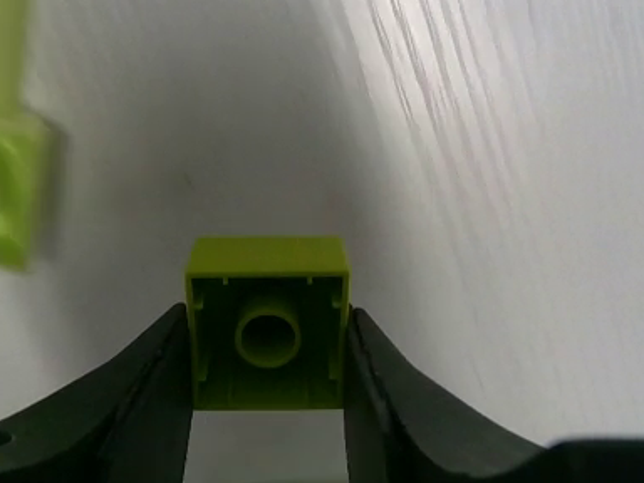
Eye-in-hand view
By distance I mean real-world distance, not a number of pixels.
[INFO] point (457, 245) to point (180, 217) dist: 68 millimeters.
[INFO] depth difference (point (495, 272) farther than point (106, 374)): 67 millimeters.
[INFO] lens-to-point (173, 225) distance: 159 millimeters.
[INFO] point (500, 260) range from camera: 166 millimeters.
[INFO] depth to point (457, 245): 164 millimeters.
[INFO] point (517, 376) range from camera: 177 millimeters.
[INFO] depth to point (180, 217): 159 millimeters.
